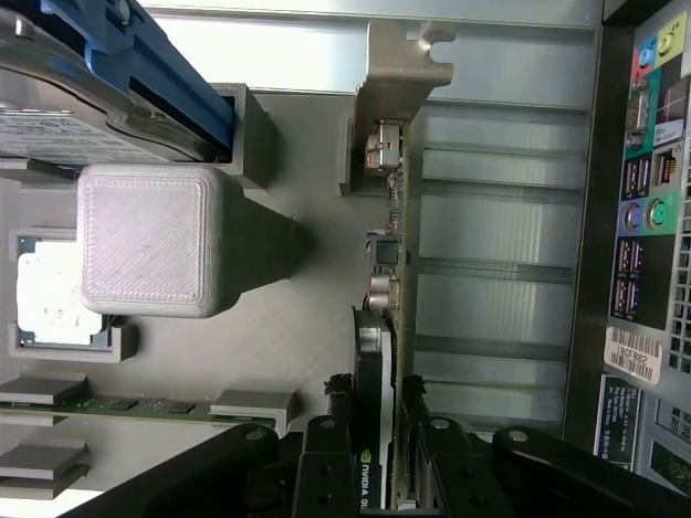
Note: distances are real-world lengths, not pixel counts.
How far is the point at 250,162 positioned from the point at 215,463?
4.99 inches

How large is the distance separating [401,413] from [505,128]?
0.152m

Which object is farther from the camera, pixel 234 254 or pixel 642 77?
pixel 642 77

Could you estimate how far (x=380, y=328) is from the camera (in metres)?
0.138

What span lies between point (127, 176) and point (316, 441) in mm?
68

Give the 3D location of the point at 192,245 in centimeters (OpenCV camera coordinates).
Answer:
(-2.7, -0.2, 7.7)

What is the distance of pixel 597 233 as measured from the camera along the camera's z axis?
0.652ft

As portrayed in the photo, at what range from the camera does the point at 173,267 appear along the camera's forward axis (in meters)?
0.078

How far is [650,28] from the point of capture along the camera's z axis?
184 mm

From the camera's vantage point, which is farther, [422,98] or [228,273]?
[422,98]

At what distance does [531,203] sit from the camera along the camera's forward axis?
0.215m

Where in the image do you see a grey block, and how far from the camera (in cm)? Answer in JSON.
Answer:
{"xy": [145, 241], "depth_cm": 7.8}

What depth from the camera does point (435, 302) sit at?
22.0cm

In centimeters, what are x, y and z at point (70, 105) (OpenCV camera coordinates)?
(-7.0, -3.9, 11.0)

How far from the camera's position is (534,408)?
0.217m

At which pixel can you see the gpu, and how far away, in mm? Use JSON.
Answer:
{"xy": [381, 314], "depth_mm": 148}

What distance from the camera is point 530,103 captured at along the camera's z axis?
21.3 centimetres

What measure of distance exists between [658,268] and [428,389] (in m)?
0.114

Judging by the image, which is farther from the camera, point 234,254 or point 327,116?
point 327,116
